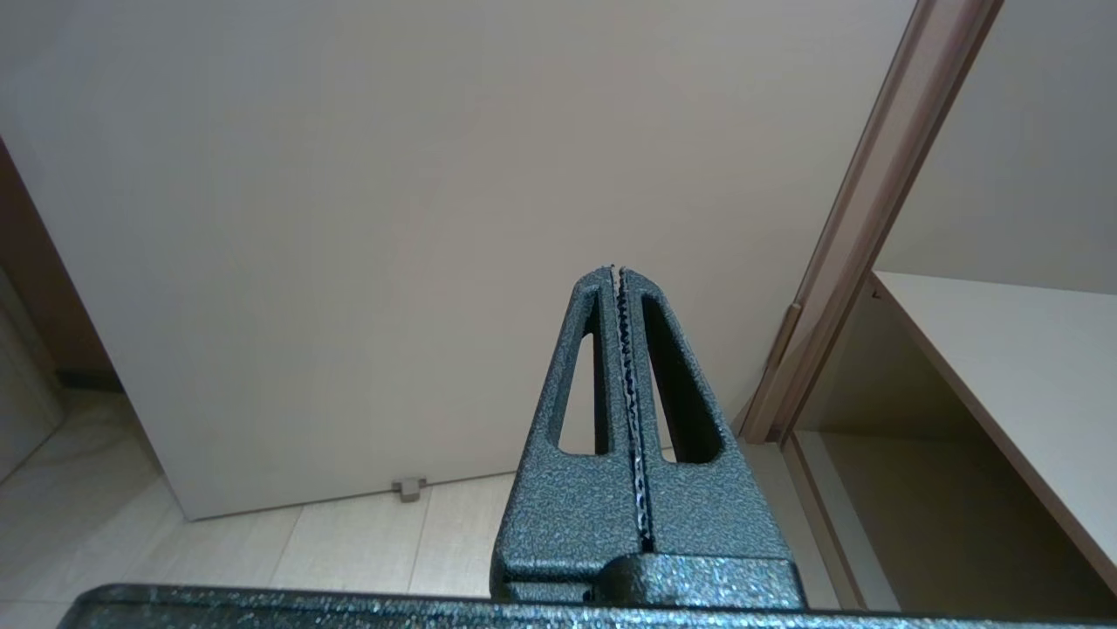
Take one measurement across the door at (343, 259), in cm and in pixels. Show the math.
Physical size ~ 85.9 cm
Edge pixels: (61, 259), (809, 259)
Size in the image = 809 - 61 = 748 px
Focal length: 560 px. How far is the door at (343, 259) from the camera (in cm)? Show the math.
Distance from the camera = focal length * physical size / size in the image = 560 * 85.9 / 748 = 64.3 cm
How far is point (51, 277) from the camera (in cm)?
90.0
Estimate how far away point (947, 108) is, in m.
0.614
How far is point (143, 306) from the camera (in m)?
0.596
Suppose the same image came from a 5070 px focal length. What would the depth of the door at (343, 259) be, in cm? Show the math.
Distance from the camera = focal length * physical size / size in the image = 5070 * 85.9 / 748 = 582.2 cm
